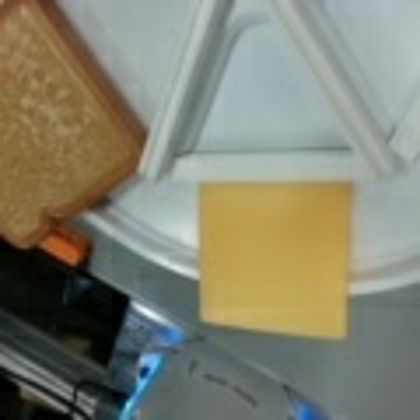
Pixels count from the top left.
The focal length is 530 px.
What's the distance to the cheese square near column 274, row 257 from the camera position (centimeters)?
21.5 centimeters.
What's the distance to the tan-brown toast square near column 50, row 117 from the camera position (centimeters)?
21.8 centimeters.
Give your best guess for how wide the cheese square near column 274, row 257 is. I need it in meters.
0.062 meters.
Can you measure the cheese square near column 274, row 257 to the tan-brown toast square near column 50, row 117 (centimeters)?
10.8 centimeters.
